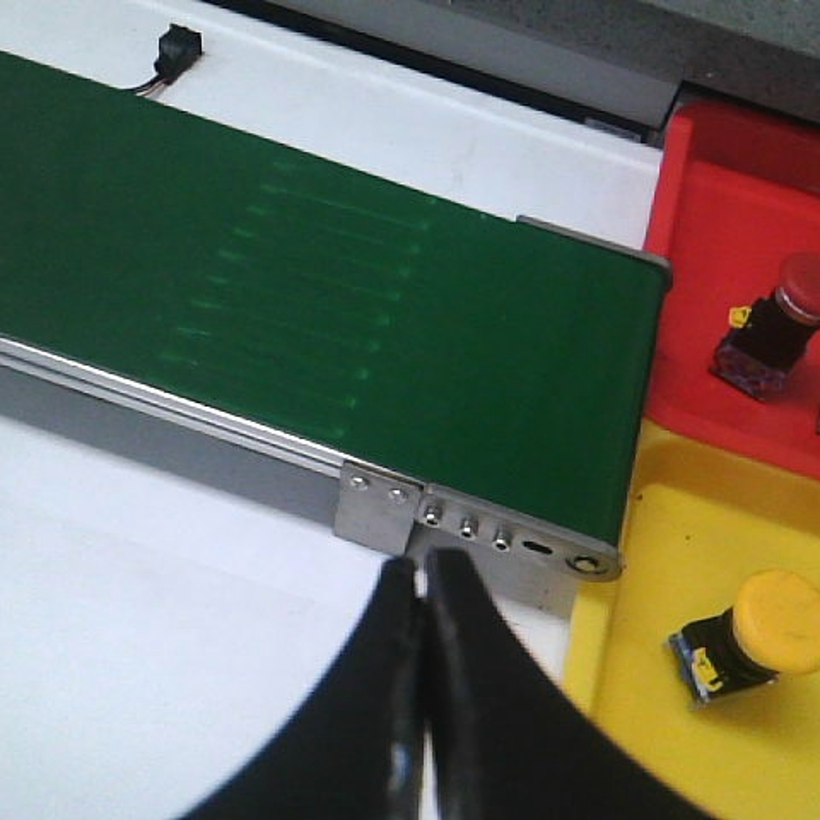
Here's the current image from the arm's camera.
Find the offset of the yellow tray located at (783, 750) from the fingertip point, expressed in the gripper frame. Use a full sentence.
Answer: Expressed in the hand's own frame, the displacement to the yellow tray is 145 mm right, 190 mm down and 178 mm forward.
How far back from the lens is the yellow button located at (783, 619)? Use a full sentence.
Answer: The depth at the yellow button located at (783, 619) is 298 mm.
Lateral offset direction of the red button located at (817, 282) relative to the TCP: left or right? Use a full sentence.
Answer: The red button located at (817, 282) is positioned to the gripper's right.
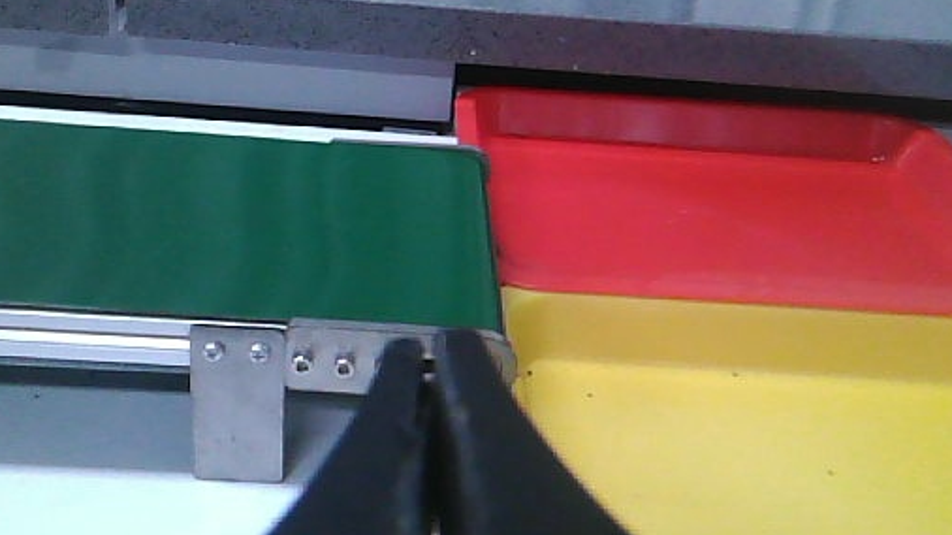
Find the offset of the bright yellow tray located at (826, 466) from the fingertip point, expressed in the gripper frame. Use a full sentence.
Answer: Expressed in the hand's own frame, the displacement to the bright yellow tray is 155 mm right, 175 mm down and 207 mm forward.
